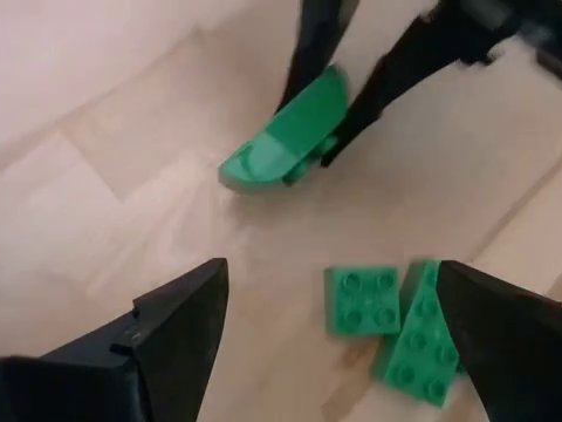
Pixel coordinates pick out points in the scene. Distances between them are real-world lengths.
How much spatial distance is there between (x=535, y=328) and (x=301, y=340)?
13.3 cm

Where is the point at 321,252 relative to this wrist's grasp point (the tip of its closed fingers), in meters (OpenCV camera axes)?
(0.007, 0.001, 0.086)

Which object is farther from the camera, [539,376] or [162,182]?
[162,182]

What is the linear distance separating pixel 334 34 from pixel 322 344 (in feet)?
0.459

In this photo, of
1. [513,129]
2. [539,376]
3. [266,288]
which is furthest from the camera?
[513,129]

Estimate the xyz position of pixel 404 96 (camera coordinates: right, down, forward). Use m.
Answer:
(0.071, -0.066, 0.217)

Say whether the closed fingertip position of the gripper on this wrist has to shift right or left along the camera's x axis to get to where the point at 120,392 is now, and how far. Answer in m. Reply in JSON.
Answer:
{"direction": "left", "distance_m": 0.039}

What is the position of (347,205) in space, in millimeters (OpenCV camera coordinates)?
(35, -3, 201)

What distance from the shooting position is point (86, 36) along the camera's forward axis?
200 millimetres

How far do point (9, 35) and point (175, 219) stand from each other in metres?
0.126

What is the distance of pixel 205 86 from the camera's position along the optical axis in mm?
203

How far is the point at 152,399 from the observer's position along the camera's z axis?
0.229 ft

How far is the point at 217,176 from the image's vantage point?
195mm

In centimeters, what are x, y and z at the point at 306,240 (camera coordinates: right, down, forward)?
(1.3, 1.5, 19.5)

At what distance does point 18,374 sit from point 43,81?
0.196 m

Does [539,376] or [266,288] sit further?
[266,288]

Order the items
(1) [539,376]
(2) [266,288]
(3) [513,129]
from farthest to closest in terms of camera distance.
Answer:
(3) [513,129], (2) [266,288], (1) [539,376]

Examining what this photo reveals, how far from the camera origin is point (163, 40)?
205 mm

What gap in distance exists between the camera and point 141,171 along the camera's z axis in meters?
0.191

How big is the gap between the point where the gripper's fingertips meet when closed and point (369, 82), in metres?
0.084

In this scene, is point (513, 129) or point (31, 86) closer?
point (31, 86)

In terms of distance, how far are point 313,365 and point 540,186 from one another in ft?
0.550

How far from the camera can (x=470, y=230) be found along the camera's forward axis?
207mm

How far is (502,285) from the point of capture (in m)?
0.083

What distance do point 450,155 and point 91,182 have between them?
0.192 metres

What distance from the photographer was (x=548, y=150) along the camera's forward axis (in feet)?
0.730

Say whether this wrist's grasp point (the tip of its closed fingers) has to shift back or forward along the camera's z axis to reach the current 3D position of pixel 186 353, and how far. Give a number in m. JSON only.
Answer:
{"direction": "back", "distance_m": 0.025}
